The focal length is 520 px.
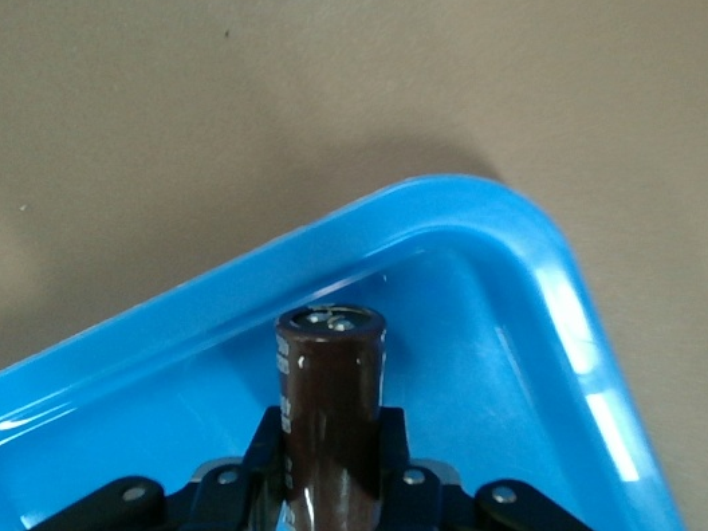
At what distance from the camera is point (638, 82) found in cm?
14.8

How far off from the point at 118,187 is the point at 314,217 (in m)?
0.065

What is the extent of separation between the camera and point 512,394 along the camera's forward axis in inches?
6.71

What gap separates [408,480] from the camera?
11.7cm

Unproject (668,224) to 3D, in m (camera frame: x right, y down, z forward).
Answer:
(0.097, -0.013, 0.156)

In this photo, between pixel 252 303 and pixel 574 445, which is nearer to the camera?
pixel 252 303

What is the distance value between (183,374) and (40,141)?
0.089 metres

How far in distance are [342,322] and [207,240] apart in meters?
0.058

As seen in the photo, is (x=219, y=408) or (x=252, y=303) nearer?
(x=252, y=303)

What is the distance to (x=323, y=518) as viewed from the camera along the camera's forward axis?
141 millimetres

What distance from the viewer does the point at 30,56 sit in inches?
6.41

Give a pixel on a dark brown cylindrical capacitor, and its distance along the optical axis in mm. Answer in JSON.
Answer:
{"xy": [331, 361], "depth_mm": 133}

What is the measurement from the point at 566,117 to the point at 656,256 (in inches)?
2.05

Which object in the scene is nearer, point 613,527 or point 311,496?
point 311,496

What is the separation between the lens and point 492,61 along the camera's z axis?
0.495 ft

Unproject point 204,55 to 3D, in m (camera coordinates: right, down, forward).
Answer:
(-0.045, -0.064, 0.158)

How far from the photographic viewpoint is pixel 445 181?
0.127 meters

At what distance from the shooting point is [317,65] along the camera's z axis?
0.510 ft
